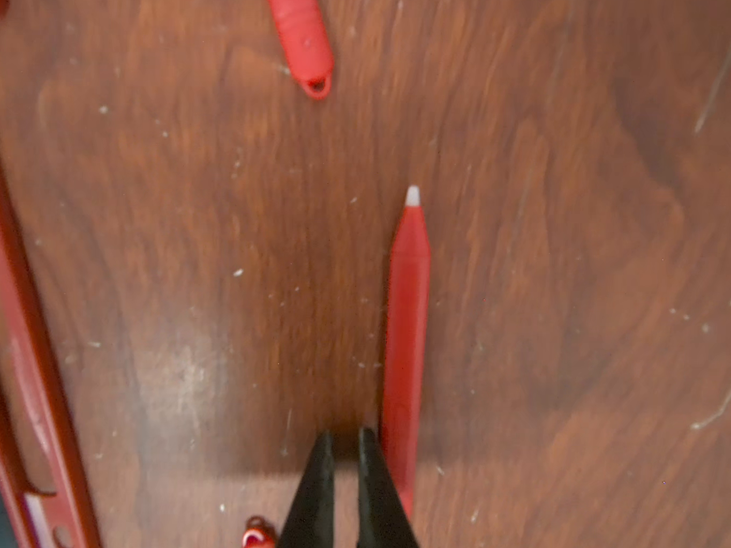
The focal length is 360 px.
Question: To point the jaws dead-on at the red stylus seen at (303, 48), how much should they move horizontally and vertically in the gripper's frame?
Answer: 0.4 inches left; 3.5 inches up

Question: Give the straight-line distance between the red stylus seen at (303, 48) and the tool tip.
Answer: 3.6 inches

